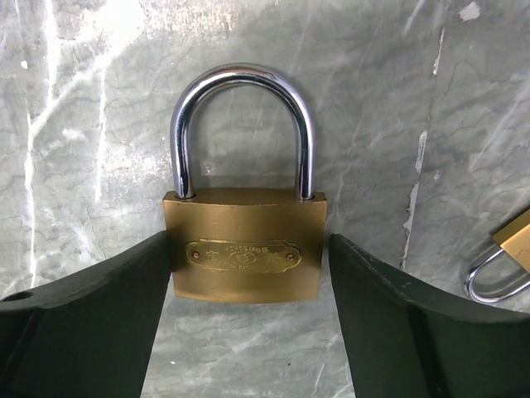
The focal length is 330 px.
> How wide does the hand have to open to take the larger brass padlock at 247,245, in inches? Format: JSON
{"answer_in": 2.2}
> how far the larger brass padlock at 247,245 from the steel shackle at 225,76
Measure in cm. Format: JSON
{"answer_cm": 6.7}
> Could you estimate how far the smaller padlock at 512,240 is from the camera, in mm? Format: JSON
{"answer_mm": 139}
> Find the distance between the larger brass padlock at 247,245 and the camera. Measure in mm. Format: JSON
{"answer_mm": 135}
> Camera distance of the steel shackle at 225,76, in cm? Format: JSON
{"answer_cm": 12.2}
